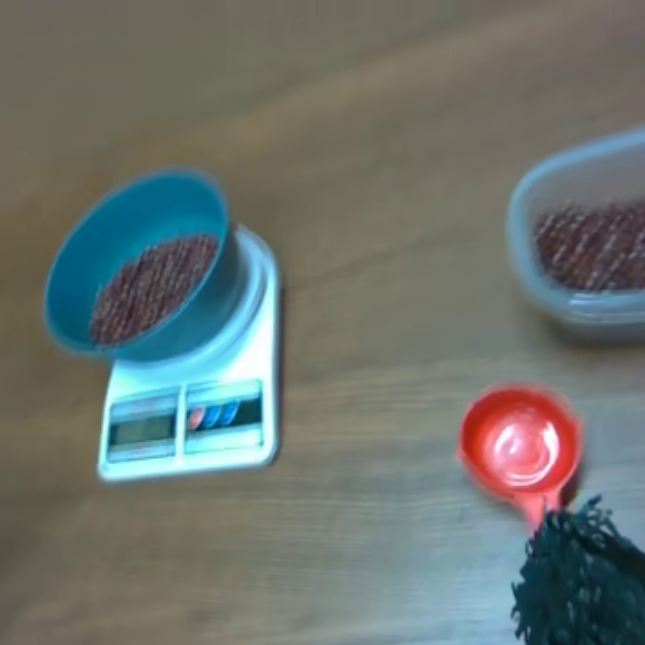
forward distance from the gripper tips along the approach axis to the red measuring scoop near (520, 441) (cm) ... 21
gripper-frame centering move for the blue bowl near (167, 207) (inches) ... 3 to the left, 2 down
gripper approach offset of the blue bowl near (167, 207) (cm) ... 43
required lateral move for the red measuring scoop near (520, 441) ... right
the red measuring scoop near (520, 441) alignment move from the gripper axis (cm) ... 16 to the right, 13 down
